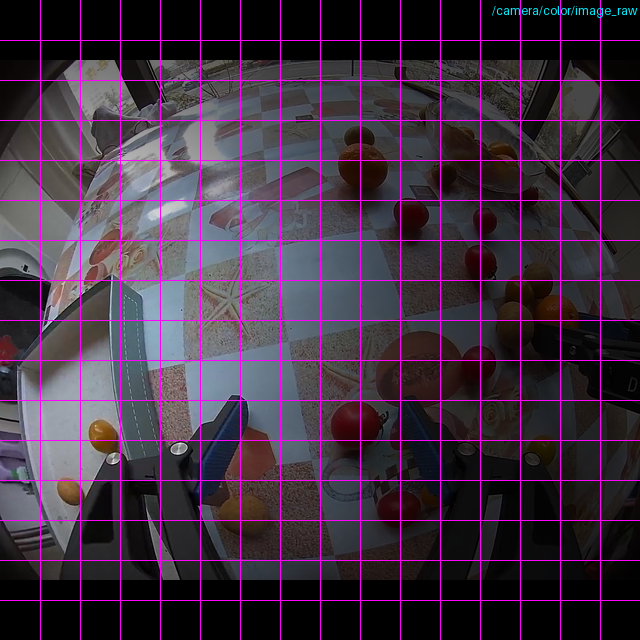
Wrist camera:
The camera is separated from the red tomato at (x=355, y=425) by 10.2 cm.
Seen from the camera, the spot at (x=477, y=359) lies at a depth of 10.9 cm.
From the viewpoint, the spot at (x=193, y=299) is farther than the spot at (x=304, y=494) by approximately 3.4 cm.
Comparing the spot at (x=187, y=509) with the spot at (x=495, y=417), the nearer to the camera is the spot at (x=187, y=509).
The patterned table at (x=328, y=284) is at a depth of 14.0 cm.
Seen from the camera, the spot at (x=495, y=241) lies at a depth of 14.6 cm.
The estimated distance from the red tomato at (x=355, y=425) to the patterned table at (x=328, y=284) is 7.9 cm.
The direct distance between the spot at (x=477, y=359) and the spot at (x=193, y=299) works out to 17.0 cm.
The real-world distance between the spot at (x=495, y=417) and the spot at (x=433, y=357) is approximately 5.6 cm.
